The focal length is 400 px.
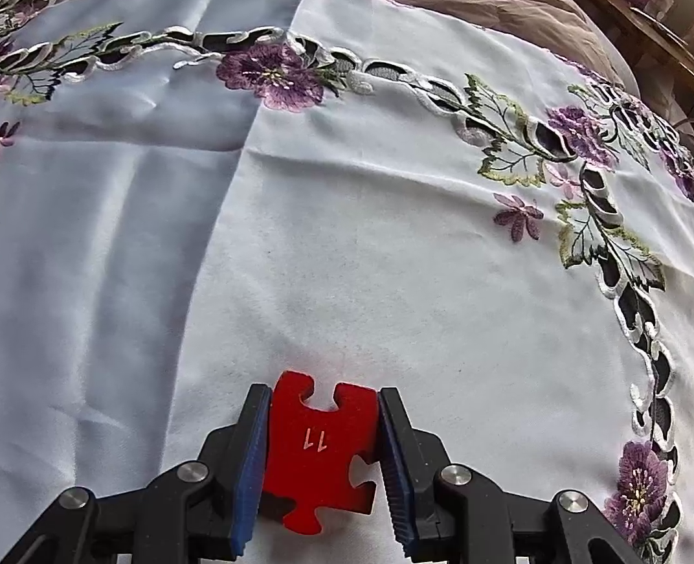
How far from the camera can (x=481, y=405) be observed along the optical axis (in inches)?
5.39

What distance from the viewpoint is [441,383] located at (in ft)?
0.45

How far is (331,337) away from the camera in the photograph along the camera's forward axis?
0.14 m

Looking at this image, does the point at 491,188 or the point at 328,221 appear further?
the point at 491,188

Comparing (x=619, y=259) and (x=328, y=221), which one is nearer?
(x=328, y=221)

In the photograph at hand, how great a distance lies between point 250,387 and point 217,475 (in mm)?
39

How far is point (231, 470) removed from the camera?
2.95 inches

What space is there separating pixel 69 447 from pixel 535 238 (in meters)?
0.21

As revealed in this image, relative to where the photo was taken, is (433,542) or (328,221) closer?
(433,542)

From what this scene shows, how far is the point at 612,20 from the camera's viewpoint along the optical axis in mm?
528

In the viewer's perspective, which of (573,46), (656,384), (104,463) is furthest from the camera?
(573,46)

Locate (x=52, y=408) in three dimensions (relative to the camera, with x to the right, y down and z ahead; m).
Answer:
(-0.097, 0.041, 0.100)

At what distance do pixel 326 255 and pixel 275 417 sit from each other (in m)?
0.07

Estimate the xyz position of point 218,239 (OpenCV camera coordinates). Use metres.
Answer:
(-0.047, -0.016, 0.141)

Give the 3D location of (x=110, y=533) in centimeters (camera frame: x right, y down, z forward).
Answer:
(-4.6, 5.0, 5.7)

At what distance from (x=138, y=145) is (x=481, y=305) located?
16.3 cm

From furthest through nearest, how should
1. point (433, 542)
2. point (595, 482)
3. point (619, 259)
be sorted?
point (619, 259) → point (595, 482) → point (433, 542)

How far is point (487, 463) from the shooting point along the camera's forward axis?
12.7cm

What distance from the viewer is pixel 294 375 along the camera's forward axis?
0.11m

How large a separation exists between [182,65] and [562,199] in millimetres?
222

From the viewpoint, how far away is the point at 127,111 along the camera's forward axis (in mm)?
158

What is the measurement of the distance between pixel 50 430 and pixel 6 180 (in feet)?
0.39

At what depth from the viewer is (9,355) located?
0.333 feet
